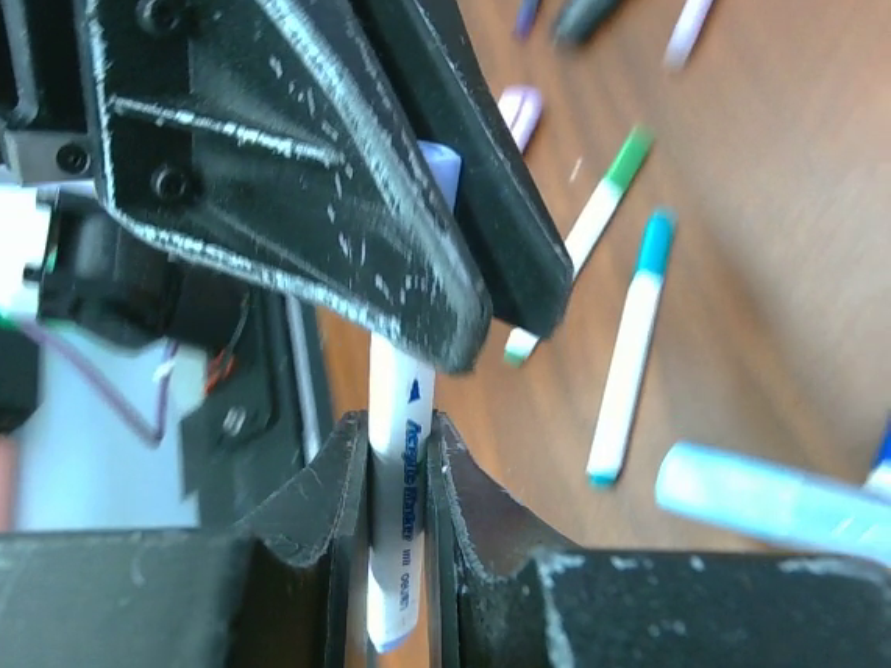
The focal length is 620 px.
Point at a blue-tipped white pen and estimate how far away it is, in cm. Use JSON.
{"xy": [607, 451], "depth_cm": 26.1}
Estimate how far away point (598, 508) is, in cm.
26.8
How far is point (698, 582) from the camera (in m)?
0.033
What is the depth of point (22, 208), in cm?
34.2
